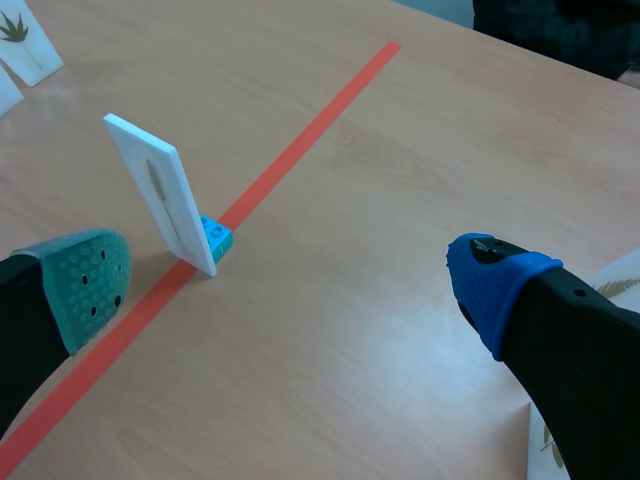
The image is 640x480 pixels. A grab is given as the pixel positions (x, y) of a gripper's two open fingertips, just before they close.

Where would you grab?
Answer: [[104, 147], [199, 198]]

